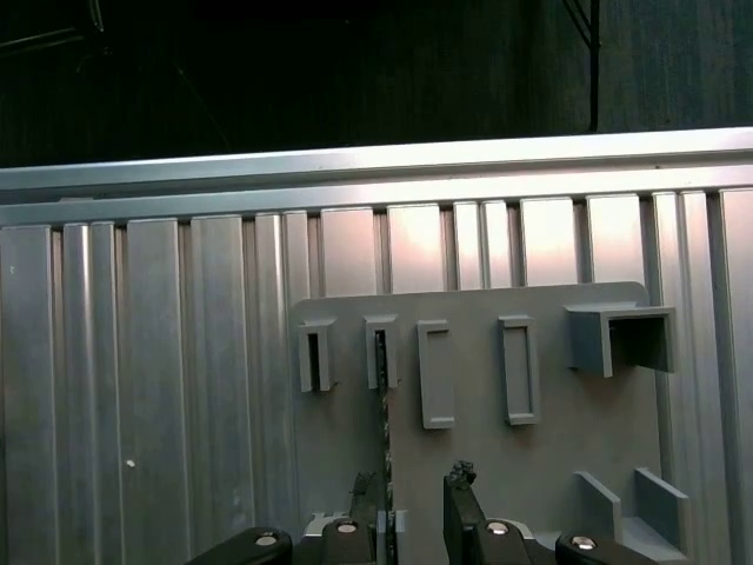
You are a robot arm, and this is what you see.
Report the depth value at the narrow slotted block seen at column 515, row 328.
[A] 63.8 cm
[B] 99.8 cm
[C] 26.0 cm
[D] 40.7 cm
C
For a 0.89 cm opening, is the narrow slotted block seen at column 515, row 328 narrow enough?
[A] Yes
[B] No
B
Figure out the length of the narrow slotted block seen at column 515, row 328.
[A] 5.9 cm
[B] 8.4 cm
A
